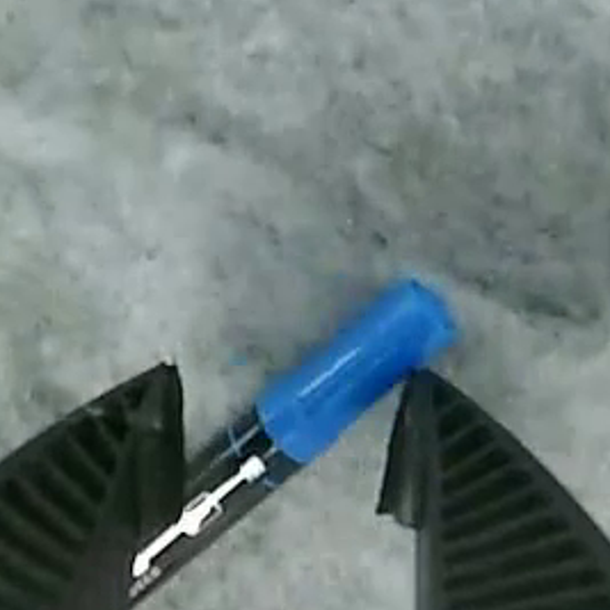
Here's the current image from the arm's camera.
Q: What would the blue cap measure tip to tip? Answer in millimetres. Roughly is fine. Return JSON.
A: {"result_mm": 28}
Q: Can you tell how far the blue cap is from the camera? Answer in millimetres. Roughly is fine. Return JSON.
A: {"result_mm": 132}
